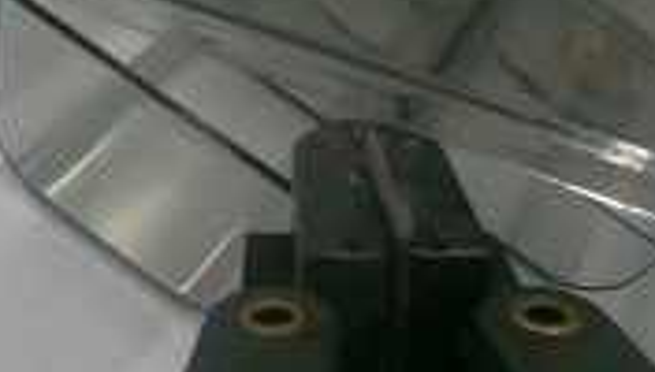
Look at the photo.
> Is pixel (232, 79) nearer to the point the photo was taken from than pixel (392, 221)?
no
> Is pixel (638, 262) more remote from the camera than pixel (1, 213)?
yes
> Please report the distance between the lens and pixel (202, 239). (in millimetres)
156 mm
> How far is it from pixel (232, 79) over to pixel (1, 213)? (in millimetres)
62 mm
